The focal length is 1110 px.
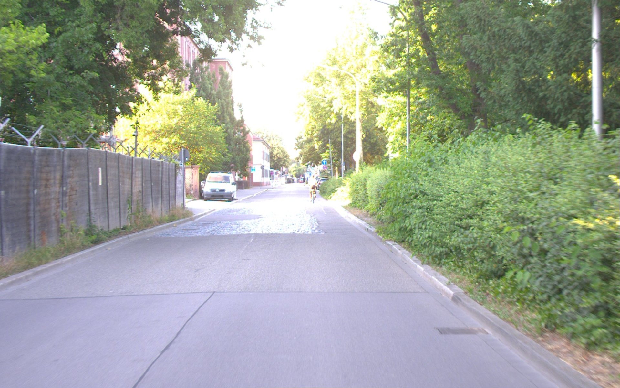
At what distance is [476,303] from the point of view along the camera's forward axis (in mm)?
13073

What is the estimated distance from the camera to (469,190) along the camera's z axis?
1542cm

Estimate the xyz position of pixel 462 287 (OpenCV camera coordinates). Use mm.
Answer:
(2075, 1303, 14880)

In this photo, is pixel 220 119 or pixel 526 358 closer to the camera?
pixel 526 358

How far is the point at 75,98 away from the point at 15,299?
9.60 m

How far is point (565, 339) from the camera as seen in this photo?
9.83m

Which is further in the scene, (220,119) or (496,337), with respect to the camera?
(220,119)

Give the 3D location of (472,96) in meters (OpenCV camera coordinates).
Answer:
(6.32, -3.56, 42.45)

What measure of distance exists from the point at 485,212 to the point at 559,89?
3132 mm

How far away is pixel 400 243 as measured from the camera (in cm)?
2420

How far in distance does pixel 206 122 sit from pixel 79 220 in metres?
52.6

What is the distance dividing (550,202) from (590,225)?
1478mm

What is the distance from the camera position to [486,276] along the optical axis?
14.2 meters

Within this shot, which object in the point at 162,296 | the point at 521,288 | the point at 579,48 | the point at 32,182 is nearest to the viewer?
the point at 521,288

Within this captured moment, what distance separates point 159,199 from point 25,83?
12929mm

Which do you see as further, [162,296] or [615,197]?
[162,296]

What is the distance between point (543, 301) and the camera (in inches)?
454

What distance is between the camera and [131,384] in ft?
27.8

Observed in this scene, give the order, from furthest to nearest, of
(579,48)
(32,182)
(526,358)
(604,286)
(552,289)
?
(32,182) > (579,48) > (552,289) > (526,358) > (604,286)

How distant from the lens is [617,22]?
19.0 meters

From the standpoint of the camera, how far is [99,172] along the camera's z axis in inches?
1022

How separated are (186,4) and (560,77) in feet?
38.0

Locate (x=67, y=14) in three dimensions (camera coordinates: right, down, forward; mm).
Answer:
(-5422, -3932, 24980)
